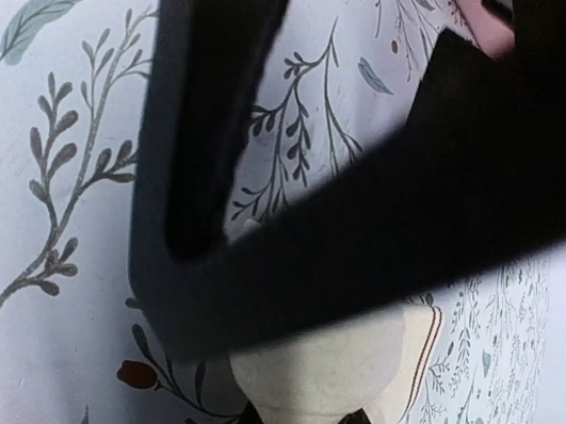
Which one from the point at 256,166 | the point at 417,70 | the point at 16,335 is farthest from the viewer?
the point at 417,70

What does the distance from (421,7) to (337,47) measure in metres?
0.110

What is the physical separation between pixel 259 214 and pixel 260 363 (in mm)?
48

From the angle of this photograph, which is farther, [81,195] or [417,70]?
[417,70]

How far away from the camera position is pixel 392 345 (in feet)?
0.236

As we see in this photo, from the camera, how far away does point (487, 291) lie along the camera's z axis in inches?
9.45

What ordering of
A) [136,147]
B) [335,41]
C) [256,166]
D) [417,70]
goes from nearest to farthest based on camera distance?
[136,147] < [256,166] < [335,41] < [417,70]

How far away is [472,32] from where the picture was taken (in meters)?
0.255

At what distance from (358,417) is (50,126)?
0.313 ft

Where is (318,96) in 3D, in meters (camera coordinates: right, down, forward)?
(0.012, -0.042, 0.126)

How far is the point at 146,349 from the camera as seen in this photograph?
8.1cm

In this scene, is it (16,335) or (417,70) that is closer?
(16,335)

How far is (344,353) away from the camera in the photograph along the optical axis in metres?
0.066

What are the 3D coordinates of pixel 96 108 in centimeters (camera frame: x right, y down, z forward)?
(-4.4, -2.5, 7.6)

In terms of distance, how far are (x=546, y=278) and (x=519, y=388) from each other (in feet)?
0.639

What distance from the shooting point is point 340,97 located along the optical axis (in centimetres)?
13.4

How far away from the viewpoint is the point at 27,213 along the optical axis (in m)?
0.065

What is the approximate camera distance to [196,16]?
32 millimetres

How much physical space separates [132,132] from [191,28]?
56 millimetres

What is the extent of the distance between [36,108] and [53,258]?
0.111 ft

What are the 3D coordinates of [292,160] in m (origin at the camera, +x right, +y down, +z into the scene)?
(0.003, -0.017, 0.116)

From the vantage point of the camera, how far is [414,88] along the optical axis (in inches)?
6.89
